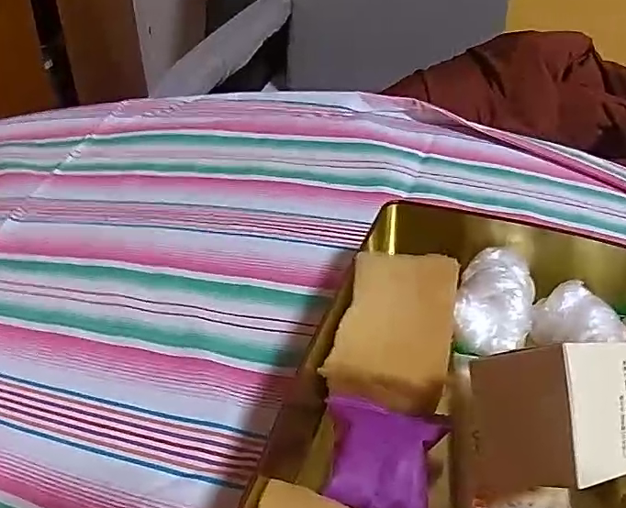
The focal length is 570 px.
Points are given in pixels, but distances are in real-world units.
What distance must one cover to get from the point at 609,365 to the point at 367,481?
10.5 centimetres

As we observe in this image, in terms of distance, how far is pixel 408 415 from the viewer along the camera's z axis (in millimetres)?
240

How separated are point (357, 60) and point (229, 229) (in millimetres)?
694

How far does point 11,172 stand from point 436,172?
0.410 meters

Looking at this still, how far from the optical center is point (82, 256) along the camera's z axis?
1.305 feet

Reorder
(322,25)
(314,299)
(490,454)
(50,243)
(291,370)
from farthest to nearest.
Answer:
(322,25) > (50,243) > (314,299) > (291,370) > (490,454)

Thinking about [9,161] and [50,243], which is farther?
[9,161]

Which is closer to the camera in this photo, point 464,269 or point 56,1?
point 464,269

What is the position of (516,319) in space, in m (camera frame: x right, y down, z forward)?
(0.104, 0.031, 0.276)

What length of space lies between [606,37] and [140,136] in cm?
77.0

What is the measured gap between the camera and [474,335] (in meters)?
0.276

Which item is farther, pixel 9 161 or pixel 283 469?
pixel 9 161

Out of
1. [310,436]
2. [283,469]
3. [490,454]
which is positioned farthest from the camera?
[310,436]

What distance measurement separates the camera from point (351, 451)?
0.220 meters

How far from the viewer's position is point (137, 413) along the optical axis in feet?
0.943

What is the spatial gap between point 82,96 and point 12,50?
0.764ft

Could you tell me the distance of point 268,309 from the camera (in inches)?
13.36

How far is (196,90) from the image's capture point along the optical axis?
67.8 cm

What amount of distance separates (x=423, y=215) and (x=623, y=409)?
17.3 cm

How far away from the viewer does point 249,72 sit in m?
1.076

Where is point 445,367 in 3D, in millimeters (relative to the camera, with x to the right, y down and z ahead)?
(60, 50, 247)

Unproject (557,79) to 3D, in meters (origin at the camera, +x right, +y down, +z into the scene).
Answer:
(0.260, -0.207, 0.570)

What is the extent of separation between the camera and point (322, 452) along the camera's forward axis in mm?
248
